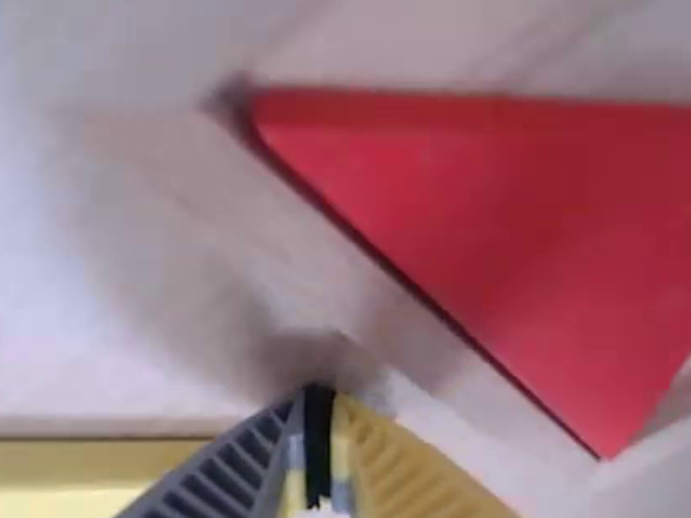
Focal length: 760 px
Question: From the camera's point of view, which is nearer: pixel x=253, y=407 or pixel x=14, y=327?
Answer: pixel x=14, y=327

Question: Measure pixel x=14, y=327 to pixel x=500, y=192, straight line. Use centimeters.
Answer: 6.3 centimeters

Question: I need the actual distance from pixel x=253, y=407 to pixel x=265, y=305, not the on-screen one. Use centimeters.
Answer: 2.4 centimeters

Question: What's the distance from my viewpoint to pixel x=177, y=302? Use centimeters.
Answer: 10.0 centimeters

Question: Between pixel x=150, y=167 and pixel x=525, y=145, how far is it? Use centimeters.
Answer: 4.1 centimeters

